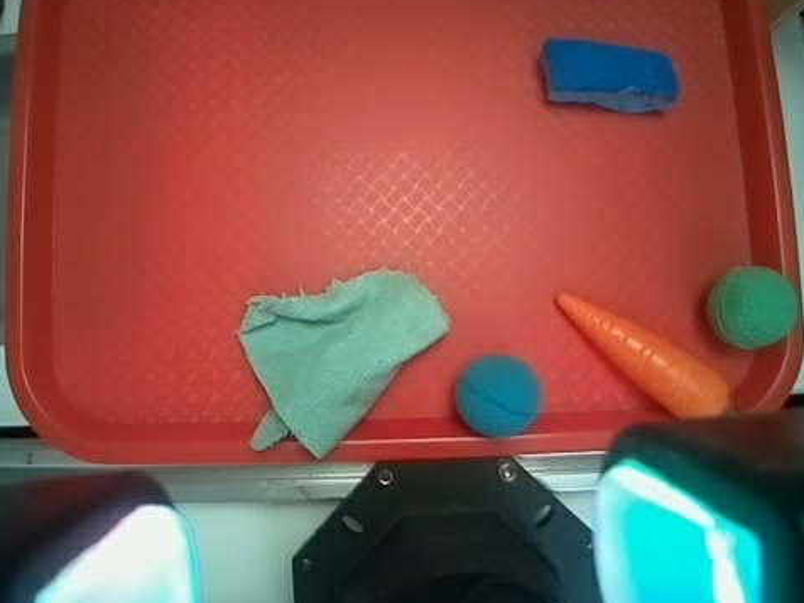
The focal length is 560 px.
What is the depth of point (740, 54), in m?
0.30
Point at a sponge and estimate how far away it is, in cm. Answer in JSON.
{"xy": [619, 78], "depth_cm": 28.8}
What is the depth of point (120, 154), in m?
0.29
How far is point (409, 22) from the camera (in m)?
0.30
